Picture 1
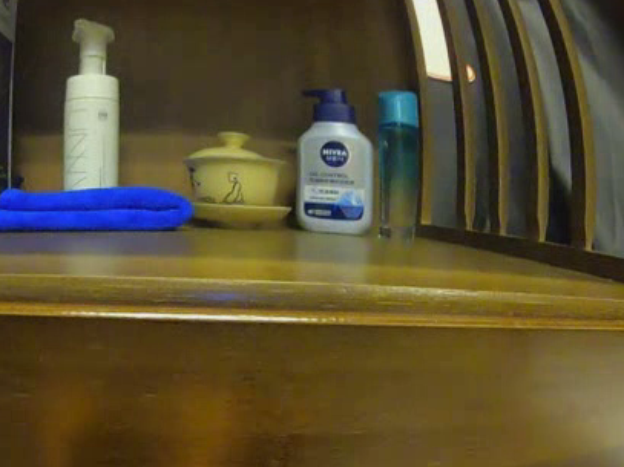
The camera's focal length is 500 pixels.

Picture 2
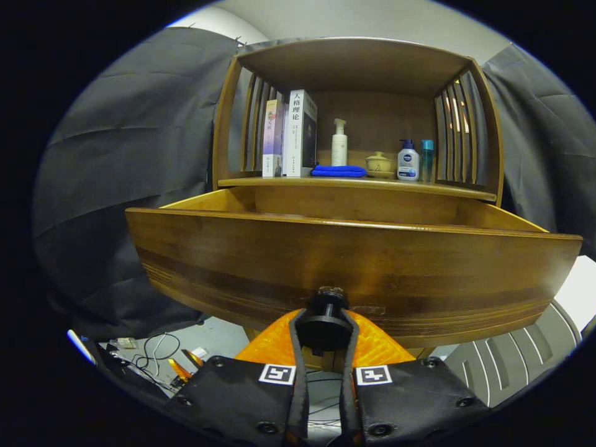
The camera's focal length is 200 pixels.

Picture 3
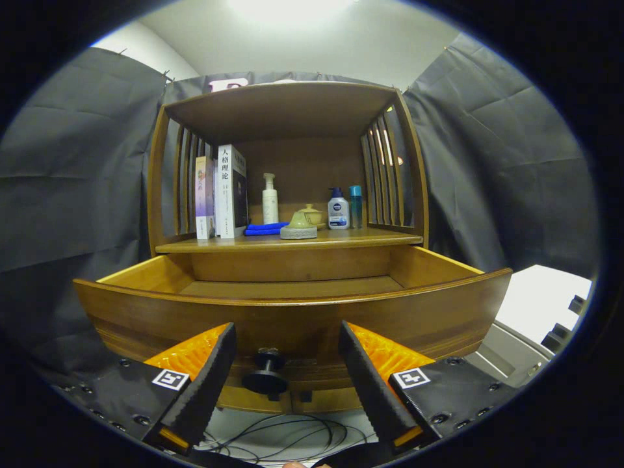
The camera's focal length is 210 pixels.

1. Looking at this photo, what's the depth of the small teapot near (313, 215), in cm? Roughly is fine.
58 cm
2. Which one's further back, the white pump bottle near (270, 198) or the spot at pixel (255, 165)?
the spot at pixel (255, 165)
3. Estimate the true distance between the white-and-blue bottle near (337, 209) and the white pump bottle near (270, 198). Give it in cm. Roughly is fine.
20 cm
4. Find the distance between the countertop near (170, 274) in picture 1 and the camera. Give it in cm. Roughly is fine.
14 cm
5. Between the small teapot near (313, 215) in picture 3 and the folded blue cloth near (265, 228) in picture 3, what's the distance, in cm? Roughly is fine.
14 cm
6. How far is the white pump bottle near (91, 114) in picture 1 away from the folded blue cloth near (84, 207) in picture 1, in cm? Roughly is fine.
10 cm
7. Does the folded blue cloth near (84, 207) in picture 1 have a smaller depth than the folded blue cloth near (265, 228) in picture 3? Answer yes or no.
yes
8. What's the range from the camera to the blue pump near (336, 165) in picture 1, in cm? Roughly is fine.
41 cm
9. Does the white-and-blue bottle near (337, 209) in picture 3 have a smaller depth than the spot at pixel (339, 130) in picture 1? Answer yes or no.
no
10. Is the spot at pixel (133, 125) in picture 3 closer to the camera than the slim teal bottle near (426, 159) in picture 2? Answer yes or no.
no
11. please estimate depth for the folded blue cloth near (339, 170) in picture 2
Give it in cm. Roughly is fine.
49 cm
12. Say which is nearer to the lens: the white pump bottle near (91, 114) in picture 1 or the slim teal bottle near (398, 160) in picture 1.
the white pump bottle
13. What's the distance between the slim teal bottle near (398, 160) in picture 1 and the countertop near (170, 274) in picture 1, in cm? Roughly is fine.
31 cm
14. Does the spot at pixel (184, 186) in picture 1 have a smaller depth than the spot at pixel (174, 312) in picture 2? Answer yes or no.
yes
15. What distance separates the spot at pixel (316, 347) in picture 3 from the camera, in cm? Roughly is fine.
15 cm
